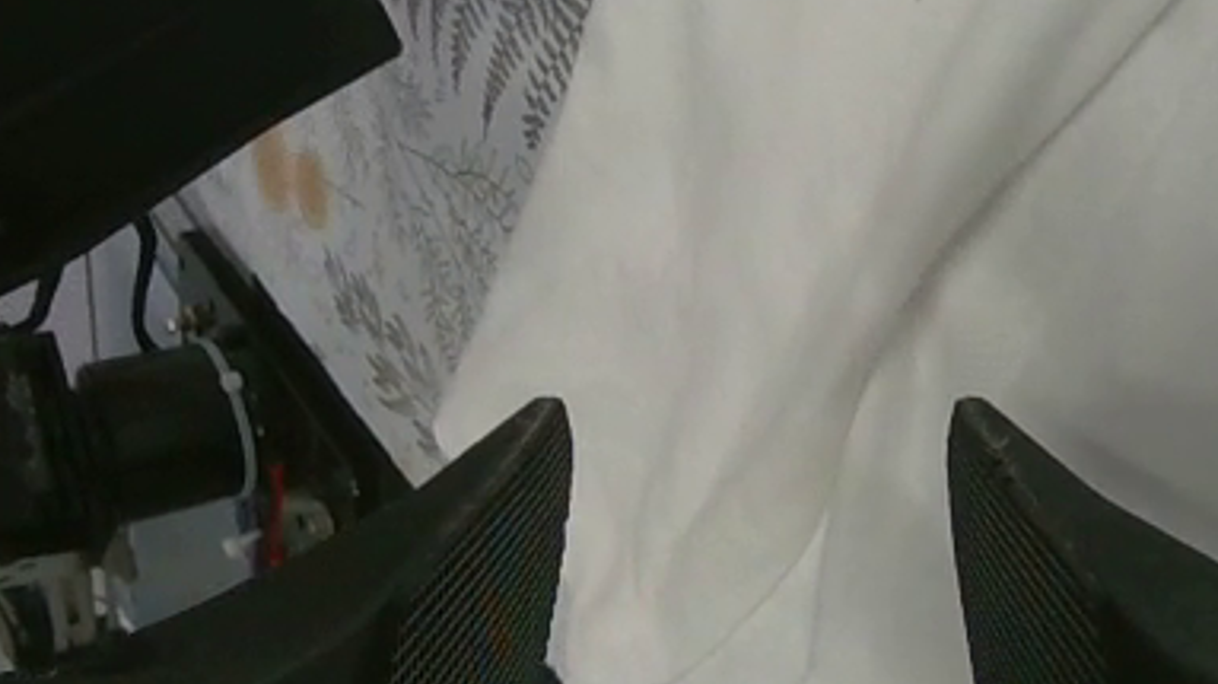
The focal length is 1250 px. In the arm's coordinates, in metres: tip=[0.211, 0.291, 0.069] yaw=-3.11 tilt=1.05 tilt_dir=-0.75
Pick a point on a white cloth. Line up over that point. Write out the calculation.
White cloth: at (1194, 17)
Where the gripper would land: (1057, 350)
Offset right in the image ≈ 0.020 m
Offset up in the image ≈ 0.048 m
Image right, in the arm's axes = (cos(yaw), sin(yaw)) = (cos(-3.11), sin(-3.11)) = (-1.000, -0.032)
Image up, in the arm's axes = (-sin(yaw), cos(yaw)) = (0.032, -1.000)
Move = offset right · image right + offset up · image up = 0.020 · (-1.000, -0.032) + 0.048 · (0.032, -1.000) = (-0.018, -0.049) m
New position = tip + move = (0.211, 0.291) + (-0.018, -0.049) = (0.193, 0.242) m
Distance to move = √((-0.018)² + (-0.049)²) = 0.052 m
Lined up before moving (within 0.02 m)? 0.052 ≥ 0.02, so no
